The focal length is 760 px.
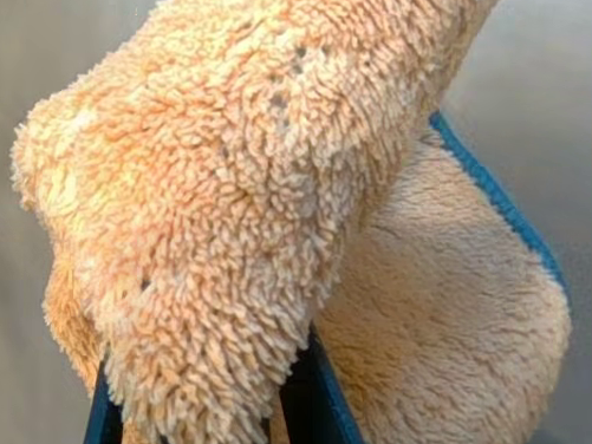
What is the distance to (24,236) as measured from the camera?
1.110ft

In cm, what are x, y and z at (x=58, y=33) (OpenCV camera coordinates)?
(-10.1, -8.0, 31.6)

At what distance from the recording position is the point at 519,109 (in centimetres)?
25.9

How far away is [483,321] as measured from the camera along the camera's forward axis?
14.4 cm

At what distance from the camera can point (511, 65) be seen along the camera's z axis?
0.849 ft

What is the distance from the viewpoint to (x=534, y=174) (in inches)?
10.25

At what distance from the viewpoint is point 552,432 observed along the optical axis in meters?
0.27

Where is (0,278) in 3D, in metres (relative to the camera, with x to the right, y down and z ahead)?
(-0.142, 0.026, 0.347)

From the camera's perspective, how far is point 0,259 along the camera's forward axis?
0.35 metres

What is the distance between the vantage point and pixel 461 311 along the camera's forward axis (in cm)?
14.4

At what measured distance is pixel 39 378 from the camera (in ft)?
1.14

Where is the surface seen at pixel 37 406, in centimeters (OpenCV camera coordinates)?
(-12.6, 9.0, 35.1)
